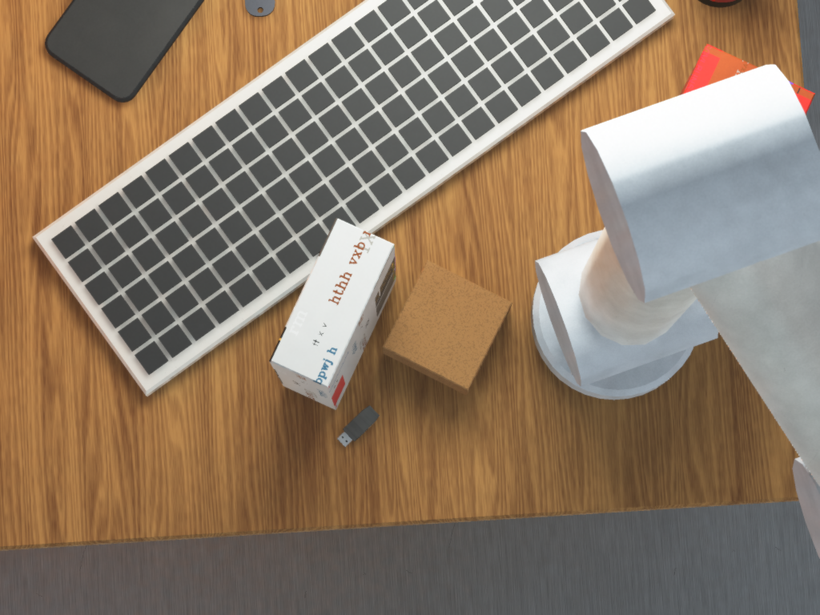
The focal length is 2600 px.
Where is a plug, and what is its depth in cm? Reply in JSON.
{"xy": [358, 426], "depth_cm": 171.1}
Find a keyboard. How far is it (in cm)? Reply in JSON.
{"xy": [318, 161], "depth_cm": 171.9}
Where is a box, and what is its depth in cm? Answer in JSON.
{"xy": [447, 327], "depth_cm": 168.0}
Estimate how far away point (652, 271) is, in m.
1.151
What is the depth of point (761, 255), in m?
1.170
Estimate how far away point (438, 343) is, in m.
1.679
